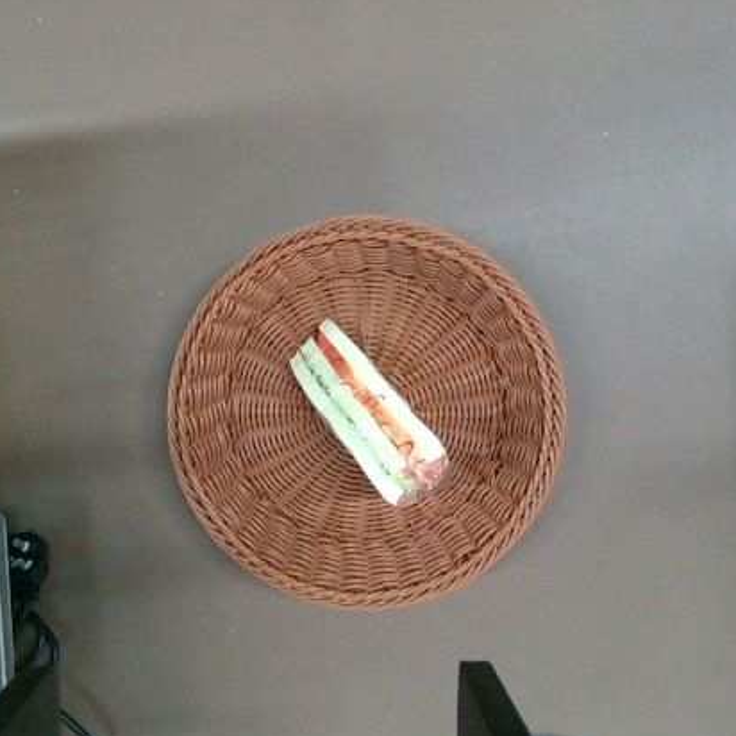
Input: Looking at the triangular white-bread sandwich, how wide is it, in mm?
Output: 51 mm
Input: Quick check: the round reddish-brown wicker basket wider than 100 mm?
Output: yes
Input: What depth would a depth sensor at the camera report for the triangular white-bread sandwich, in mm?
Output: 475 mm
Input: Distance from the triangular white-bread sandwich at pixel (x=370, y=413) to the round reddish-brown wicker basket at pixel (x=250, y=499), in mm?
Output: 143 mm
